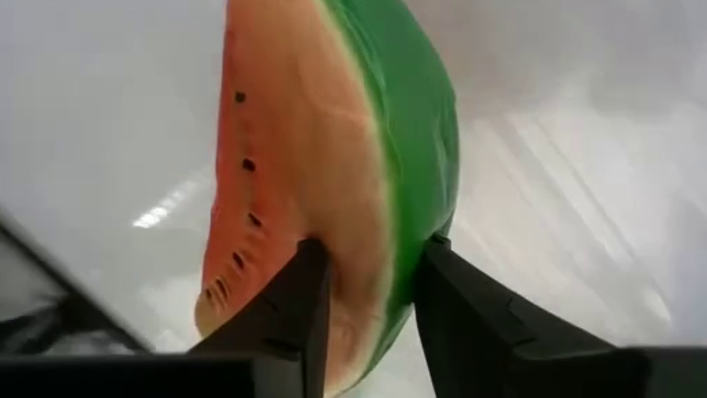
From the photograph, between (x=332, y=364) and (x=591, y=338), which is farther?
(x=332, y=364)

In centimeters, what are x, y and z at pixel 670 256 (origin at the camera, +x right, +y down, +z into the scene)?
(9.8, 1.8, 14.0)

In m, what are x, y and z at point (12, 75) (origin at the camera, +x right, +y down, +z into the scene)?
(-0.143, -0.052, 0.179)

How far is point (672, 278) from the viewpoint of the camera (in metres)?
0.143

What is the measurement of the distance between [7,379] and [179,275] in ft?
0.637

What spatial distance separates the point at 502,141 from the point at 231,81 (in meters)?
0.081

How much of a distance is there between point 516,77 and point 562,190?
39 mm

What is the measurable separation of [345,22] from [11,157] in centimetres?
20.6

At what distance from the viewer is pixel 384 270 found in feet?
0.294

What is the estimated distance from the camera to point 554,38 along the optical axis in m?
0.117

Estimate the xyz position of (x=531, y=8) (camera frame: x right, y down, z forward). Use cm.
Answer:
(4.6, -4.9, 11.5)

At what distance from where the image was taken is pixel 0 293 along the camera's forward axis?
257 millimetres

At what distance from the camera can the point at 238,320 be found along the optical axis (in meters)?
0.066

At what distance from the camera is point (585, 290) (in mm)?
156

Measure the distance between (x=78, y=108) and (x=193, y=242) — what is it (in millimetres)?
74

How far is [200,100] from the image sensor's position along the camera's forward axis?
0.159 metres

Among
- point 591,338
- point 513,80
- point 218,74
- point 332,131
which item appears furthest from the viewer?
point 218,74

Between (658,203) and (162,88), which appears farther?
(162,88)

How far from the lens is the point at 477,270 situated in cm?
8.6

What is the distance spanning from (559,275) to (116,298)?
225 mm

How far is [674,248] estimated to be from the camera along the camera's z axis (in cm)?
13.8

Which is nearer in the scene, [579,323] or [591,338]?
[591,338]

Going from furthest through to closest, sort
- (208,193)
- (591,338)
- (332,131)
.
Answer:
(208,193), (332,131), (591,338)
